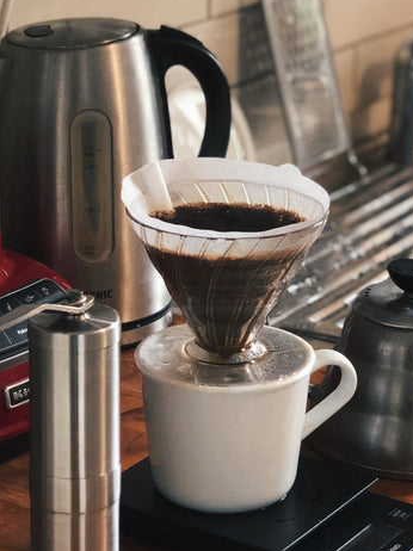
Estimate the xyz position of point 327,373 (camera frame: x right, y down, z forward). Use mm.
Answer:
(95, 77, 1144)

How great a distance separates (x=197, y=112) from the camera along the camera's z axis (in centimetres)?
163

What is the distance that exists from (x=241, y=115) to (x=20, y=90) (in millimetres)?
541

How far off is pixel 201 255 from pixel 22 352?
0.86 ft

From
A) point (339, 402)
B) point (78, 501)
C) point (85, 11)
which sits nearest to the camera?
point (78, 501)

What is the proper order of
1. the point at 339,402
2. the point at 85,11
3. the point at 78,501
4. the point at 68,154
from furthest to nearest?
the point at 85,11 > the point at 68,154 > the point at 339,402 > the point at 78,501

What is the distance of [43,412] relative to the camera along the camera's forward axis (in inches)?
33.6

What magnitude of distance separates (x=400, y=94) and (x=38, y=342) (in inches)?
49.9

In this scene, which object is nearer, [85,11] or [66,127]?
[66,127]

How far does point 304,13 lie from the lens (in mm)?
1851

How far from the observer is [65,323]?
2.78 feet

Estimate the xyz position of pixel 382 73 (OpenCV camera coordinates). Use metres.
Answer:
(0.26, -0.30, 2.12)

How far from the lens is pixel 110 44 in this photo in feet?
4.04

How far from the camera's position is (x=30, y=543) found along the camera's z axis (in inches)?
38.6

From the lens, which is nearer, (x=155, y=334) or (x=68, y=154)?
(x=155, y=334)

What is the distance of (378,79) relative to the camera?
2.12 metres

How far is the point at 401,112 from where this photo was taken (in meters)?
2.03

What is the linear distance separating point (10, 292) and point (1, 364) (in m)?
0.07

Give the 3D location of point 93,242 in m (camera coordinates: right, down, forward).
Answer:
(-0.10, -0.03, 1.26)

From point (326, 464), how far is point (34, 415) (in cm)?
30

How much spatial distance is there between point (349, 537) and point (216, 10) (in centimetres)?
91

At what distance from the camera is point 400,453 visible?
3.63 ft

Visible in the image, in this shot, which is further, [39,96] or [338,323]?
[338,323]
